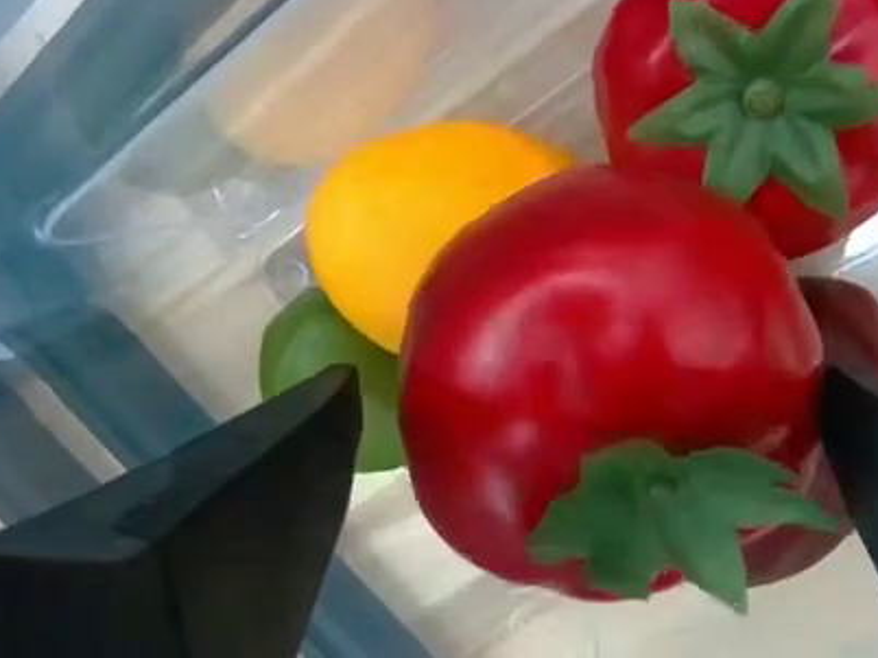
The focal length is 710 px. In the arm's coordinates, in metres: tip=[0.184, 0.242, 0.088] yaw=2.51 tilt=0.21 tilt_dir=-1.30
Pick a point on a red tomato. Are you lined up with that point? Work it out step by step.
Red tomato: at (614, 385)
Spot straight below the gripper: (595, 394)
Gap right in the image ≈ 0.004 m
Gap up in the image ≈ 0.007 m
Image right, in the arm's axes = (cos(yaw), sin(yaw)) = (cos(2.51), sin(2.51)) = (-0.807, 0.590)
Image up, in the arm's axes = (-sin(yaw), cos(yaw)) = (-0.590, -0.807)
Move = gap right × image right + gap up × image up = 0.004 × (-0.807, 0.590) + 0.007 × (-0.590, -0.807) = (-0.007, -0.003) m
Goal = tip + move = (0.184, 0.242) + (-0.007, -0.003) = (0.177, 0.239) m
Distance to move = √((-0.007)² + (-0.003)²) = 0.008 m
Lined up (within 0.02 m)? 0.008 < 0.02, so yes
